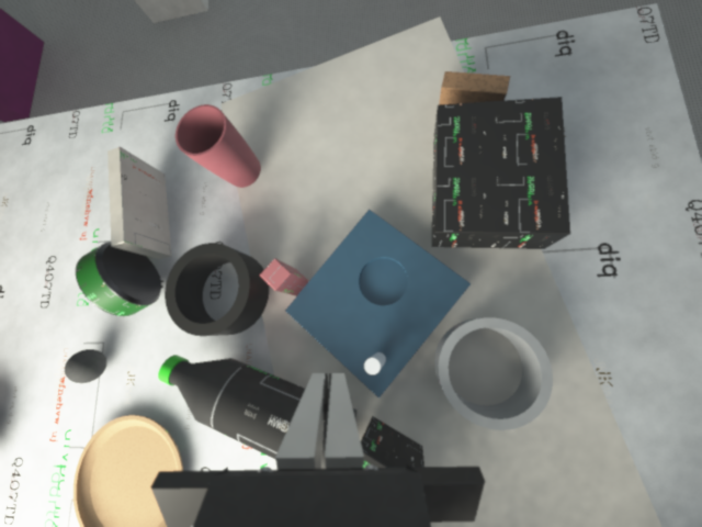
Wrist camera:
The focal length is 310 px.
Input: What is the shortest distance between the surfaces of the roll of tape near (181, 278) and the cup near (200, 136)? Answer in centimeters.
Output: 8.3
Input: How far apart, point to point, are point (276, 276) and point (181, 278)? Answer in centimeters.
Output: 12.4
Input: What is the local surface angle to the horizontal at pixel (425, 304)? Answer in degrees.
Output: 0
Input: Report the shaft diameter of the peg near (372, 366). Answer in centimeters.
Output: 1.3
